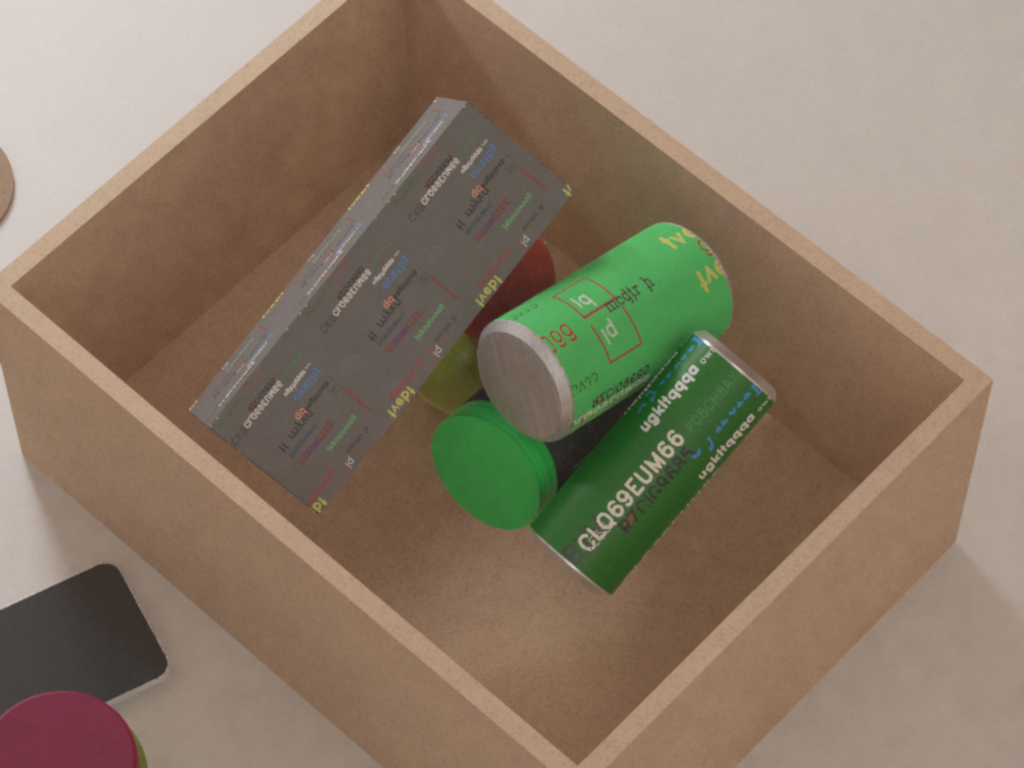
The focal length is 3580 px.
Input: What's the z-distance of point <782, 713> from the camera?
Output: 1.84 m
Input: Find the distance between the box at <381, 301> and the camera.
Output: 1.75 m
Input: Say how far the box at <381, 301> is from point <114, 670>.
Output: 0.25 m
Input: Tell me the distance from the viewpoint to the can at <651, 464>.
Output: 1.74 m
